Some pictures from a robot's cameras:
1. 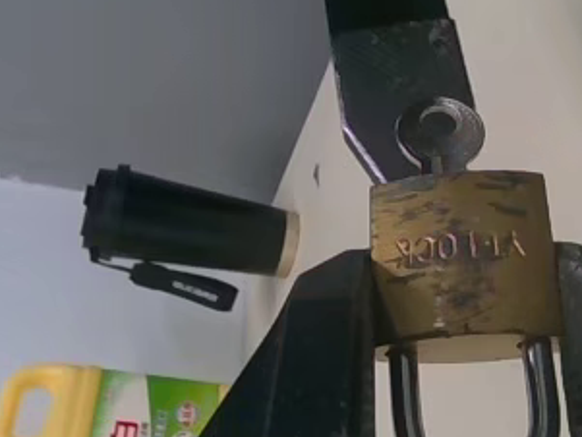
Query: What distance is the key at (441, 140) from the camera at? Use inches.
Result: 4.6
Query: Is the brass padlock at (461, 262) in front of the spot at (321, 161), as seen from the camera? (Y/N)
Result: Y
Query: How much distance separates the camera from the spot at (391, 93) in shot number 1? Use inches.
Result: 5.0
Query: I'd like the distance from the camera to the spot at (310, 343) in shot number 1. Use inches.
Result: 2.9
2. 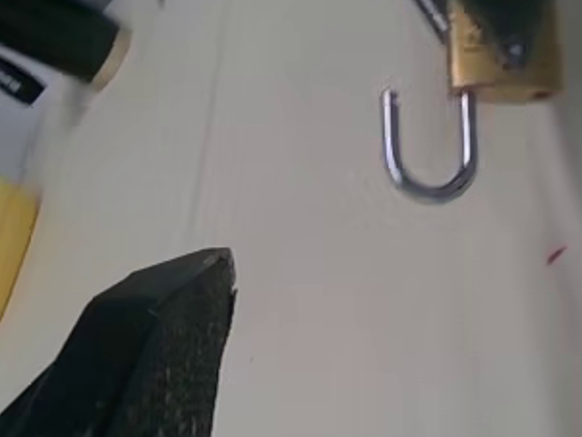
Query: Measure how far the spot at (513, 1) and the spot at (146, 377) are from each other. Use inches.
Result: 3.9
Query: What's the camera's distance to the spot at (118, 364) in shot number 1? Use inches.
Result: 27.0
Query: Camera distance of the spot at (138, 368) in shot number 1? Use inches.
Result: 27.1
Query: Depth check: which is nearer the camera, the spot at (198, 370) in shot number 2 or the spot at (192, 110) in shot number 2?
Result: spot at (198, 370) in shot number 2
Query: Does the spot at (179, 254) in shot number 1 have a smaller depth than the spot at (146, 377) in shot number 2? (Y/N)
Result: N
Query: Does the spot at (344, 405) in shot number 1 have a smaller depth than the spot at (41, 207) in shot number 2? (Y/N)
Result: Y
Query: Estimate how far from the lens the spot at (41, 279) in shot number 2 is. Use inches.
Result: 22.1
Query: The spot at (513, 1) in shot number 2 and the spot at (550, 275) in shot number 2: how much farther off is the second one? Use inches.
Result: 2.7
